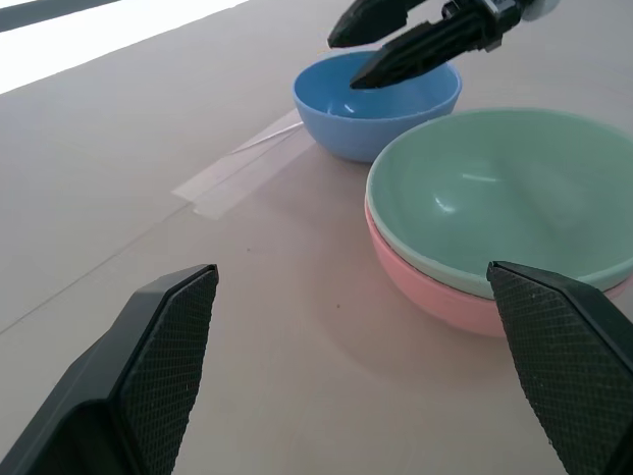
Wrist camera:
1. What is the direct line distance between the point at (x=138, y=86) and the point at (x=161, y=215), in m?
0.270
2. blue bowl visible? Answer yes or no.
yes
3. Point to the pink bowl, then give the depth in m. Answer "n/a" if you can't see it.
(x=440, y=300), 0.182 m
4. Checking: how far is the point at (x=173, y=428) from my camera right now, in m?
0.071
